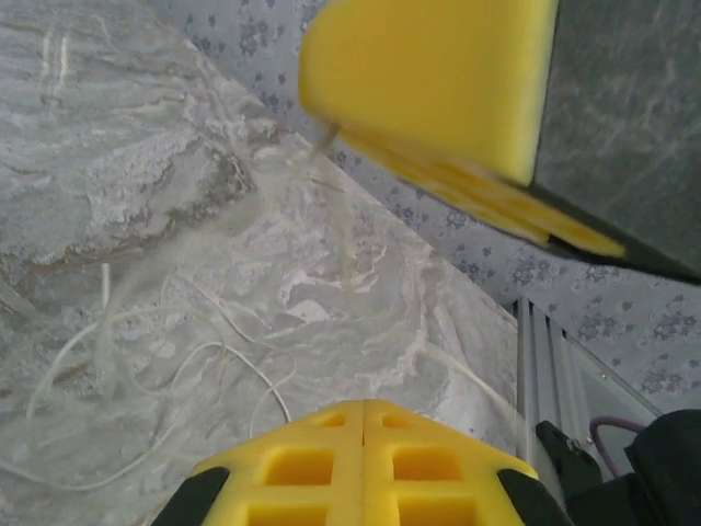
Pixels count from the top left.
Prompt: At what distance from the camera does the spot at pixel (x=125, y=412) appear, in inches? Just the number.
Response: 7.7

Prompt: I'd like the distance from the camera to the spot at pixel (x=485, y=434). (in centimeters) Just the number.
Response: 33.4

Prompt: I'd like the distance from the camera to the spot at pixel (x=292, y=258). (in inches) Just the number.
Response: 13.4

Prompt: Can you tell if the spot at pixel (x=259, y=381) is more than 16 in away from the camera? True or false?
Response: false

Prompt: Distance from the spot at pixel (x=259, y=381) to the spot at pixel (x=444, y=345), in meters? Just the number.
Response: 0.191

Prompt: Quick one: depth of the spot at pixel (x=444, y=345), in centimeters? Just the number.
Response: 38.3

